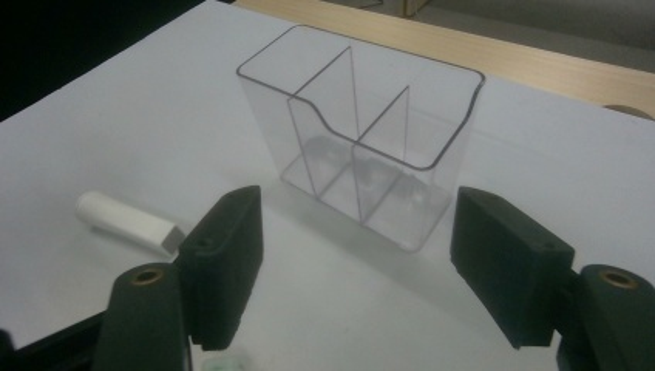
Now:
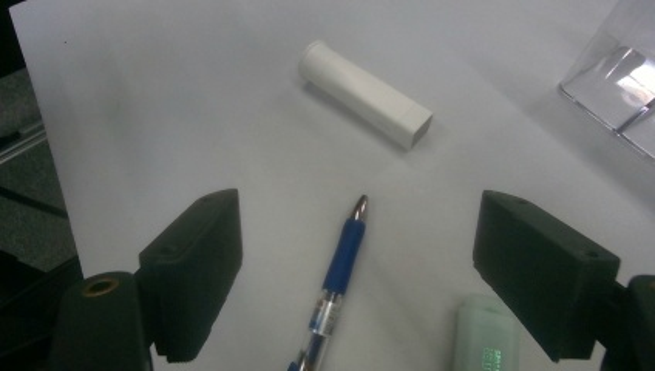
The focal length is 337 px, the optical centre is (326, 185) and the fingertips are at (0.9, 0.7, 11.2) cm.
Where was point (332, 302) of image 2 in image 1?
out of view
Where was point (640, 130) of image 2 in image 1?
[334, 192]
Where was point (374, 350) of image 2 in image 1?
out of view
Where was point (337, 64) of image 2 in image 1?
[104, 205]
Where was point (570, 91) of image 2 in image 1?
[287, 177]
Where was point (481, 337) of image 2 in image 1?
out of view
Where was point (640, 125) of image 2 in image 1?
[334, 189]
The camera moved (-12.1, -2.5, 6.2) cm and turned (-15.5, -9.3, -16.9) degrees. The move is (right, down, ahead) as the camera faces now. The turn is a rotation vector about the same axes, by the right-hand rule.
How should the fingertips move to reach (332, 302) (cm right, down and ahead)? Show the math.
Match in image 1: out of view, so can't triangulate
Depth by eye ≈ 16.3 cm
Right of the camera = (x - centre x) × depth / focal length = (332 - 326) × 16.3 / 337 = 0.3 cm
Down from the camera = (y - centre y) × depth / focal length = (302 - 185) × 16.3 / 337 = 5.7 cm
From the fingertips = (right, down, depth) - fingertips = (0.3, 5.7, 16.3) - (0.9, 0.7, 11.2) = (-0.6, 5.0, 5.1) cm
Is that point where the fingertips would close? no
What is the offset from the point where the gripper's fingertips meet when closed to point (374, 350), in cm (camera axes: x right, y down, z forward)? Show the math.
Match in image 1: out of view, so can't triangulate
Depth by eye ≈ 15.8 cm
Right of the camera = (x - centre x) × depth / focal length = (374 - 326) × 15.8 / 337 = 2.3 cm
Down from the camera = (y - centre y) × depth / focal length = (350 - 185) × 15.8 / 337 = 7.7 cm
From the fingertips = (right, down, depth) - fingertips = (2.3, 7.7, 15.8) - (0.9, 0.7, 11.2) = (1.4, 7.0, 4.6) cm
Is that point where the fingertips would close? no
